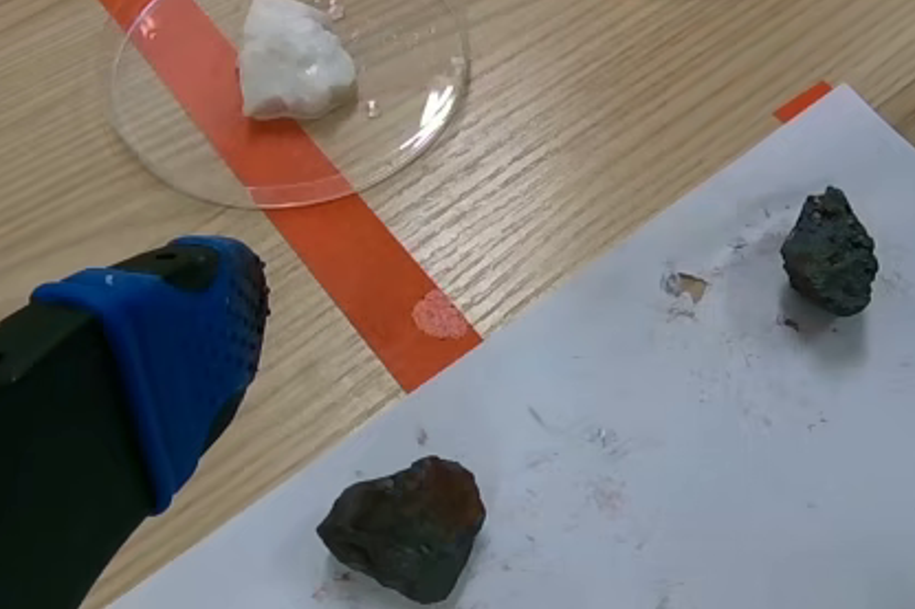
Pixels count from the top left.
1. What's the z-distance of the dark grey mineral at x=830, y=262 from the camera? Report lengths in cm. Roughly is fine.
Roughly 18 centimeters.
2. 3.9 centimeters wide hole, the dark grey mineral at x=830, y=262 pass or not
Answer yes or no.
yes
